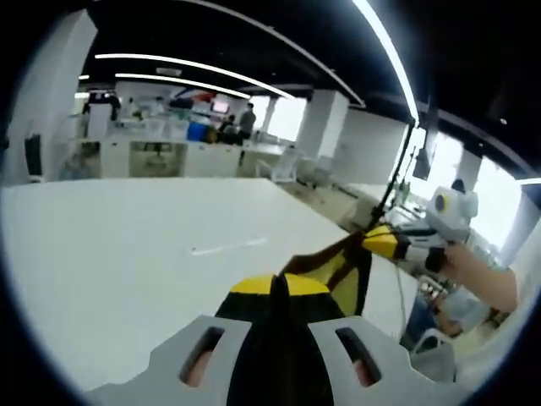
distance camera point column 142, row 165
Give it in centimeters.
About 272.0 cm.
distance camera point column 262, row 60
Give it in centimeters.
About 339.5 cm.
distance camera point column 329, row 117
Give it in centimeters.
About 390.4 cm.
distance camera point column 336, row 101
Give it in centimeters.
About 380.1 cm.
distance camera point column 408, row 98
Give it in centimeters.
About 216.4 cm.
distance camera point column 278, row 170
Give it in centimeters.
About 244.9 cm.
